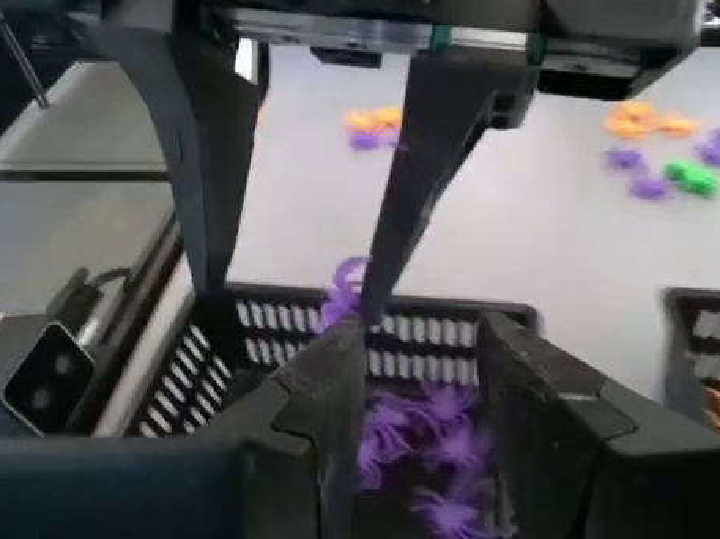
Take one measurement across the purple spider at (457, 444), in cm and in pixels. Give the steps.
Actual span ≈ 1.7 cm
Endpoints: (456, 466), (458, 427)
Span in pixels = √((458 - 456)² + (466 - 427)²) = 39 px
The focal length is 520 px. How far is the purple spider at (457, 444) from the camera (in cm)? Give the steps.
Distance from the camera = focal length · actual span / span in pixels = 520 · 1.7 / 39 = 22.7 cm
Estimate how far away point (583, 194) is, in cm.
35.3
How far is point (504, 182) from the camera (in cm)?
36.9
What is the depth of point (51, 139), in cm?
202.4
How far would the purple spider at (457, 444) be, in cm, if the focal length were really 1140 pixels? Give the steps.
Distance from the camera = focal length · actual span / span in pixels = 1140 · 1.7 / 39 = 49.7 cm
